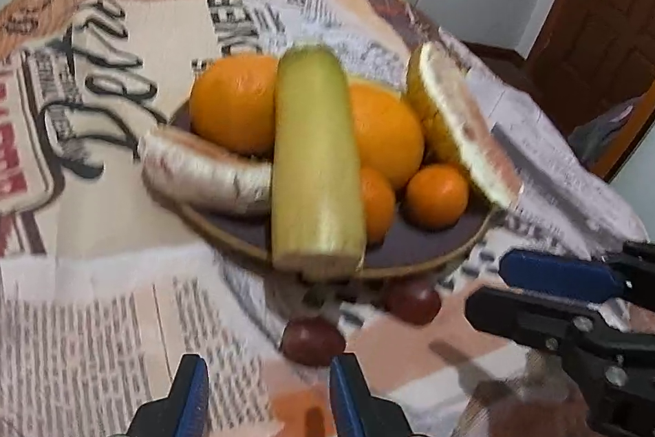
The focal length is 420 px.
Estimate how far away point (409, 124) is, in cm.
20.6
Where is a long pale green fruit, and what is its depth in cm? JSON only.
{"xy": [318, 224], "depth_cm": 14.5}
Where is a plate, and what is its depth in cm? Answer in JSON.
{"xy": [409, 252], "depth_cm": 19.4}
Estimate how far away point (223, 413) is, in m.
0.15
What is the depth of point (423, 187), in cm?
20.2
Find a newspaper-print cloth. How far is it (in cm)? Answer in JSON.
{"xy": [38, 205], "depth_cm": 18.5}
